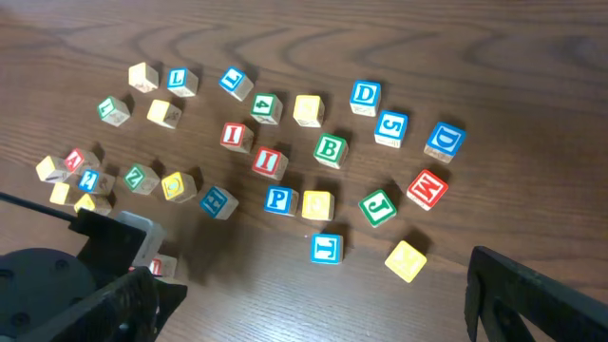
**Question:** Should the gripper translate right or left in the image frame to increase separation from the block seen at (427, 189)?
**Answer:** Left.

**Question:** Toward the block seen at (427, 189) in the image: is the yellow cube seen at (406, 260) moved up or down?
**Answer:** Up.

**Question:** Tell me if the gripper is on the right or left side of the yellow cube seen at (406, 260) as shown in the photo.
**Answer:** Left.

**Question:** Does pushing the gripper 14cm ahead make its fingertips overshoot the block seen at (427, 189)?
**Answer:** No.

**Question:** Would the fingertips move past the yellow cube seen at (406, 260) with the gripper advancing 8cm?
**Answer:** No.

